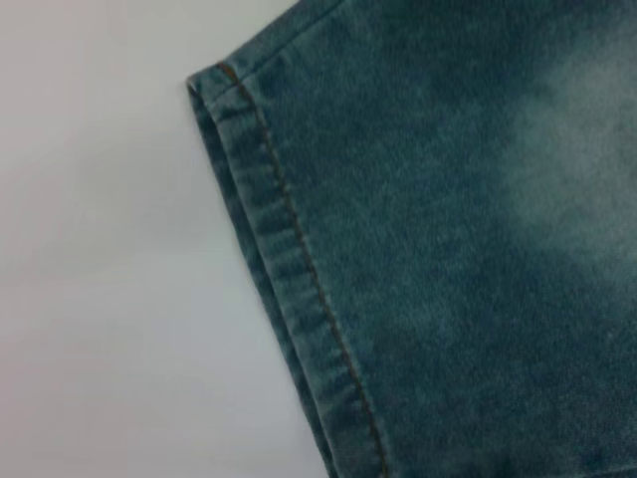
[request] What is the depth value of the surface at (46, 443)?
[reply] around 236 mm
[request] Is the surface at (390, 373) at less than 90 mm from the camera?
[reply] no
[request] The surface at (70, 250) — depth?
[reply] around 234 mm
[request] How far does the camera sit from the surface at (69, 275)?
[reply] around 234 mm
[request] Find the depth of the surface at (307, 230).
[reply] around 212 mm
[request] Is the surface at (81, 398) less than 400 mm away from where the picture was taken?
[reply] yes
[request] depth of the surface at (200, 90)
[reply] around 217 mm
